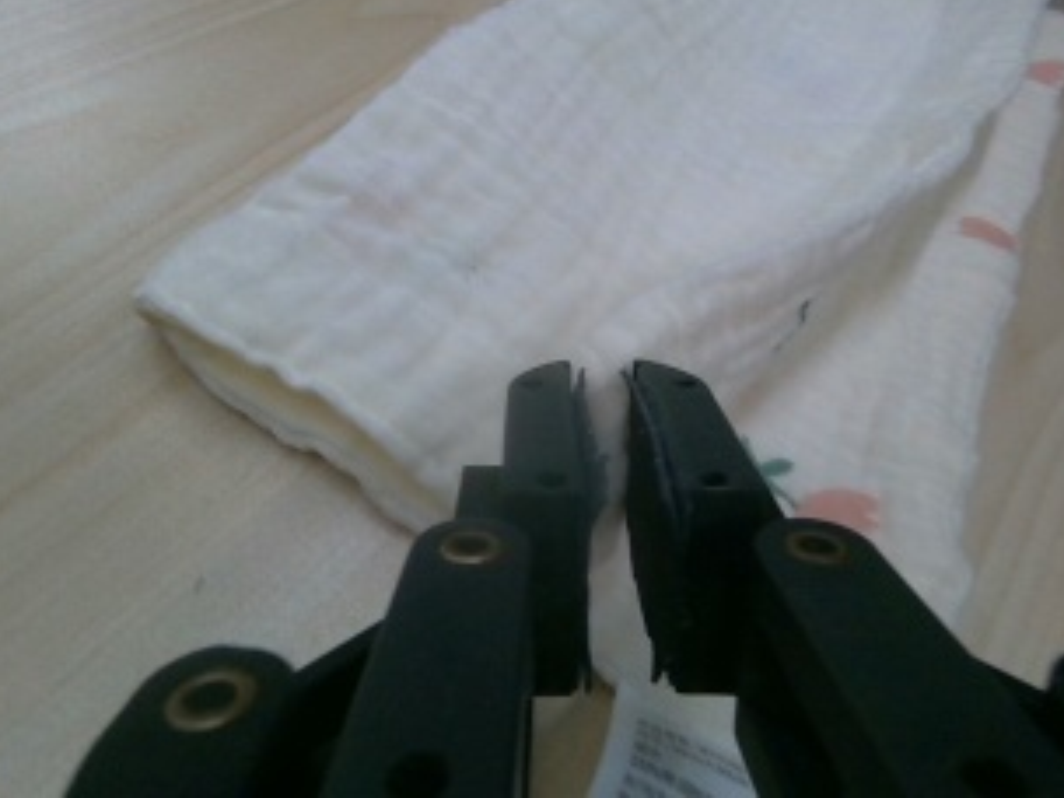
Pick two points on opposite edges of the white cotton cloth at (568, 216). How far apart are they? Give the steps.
Real size: about 16.8 cm
Endpoints: (285, 172), (1011, 287)
Size in pixels = sqrt((1011 - 285)^2 + (287 - 172)^2) = 735 px
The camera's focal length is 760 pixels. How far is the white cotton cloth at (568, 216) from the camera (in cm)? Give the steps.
Distance from the camera = focal length * real size / size in pixels = 760 * 16.8 / 735 = 17.4 cm
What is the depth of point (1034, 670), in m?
0.128
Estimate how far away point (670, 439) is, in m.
0.084
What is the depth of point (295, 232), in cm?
13.8
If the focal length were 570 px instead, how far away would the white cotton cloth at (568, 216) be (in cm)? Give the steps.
Distance from the camera = focal length * real size / size in pixels = 570 * 16.8 / 735 = 13.0 cm
